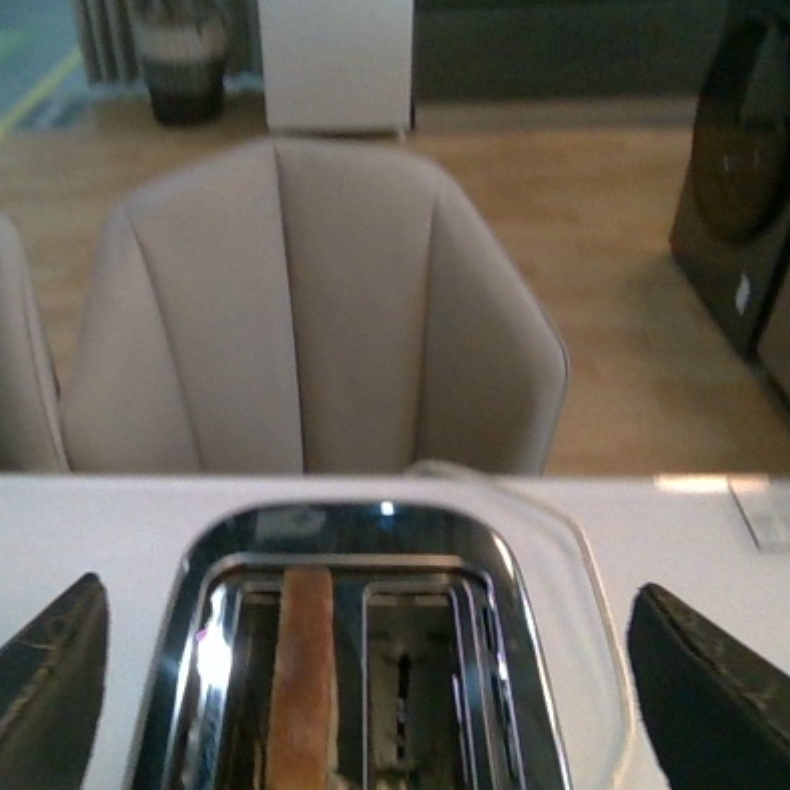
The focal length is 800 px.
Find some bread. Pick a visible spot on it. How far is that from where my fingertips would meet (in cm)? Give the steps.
Where the fingertips would meet: pixel (365, 607), depth ≈ 10.0 cm
Bread: pixel (303, 728), depth ≈ 25.5 cm
Ahead = object depth - fingertip depth = 25.5 - 10.0 = 15.5 cm
Right of the fingertips ≈ -0.7 cm
Down from the fingertips ≈ 7.4 cm
Total distance = √(ahead² + right² + down²) = √(15.5² + (-0.7)² + 7.4²) = 17.2 cm
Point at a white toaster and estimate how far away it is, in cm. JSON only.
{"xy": [488, 558], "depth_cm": 34.6}
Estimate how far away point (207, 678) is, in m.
0.317
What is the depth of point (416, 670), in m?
0.374
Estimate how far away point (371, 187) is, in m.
0.804
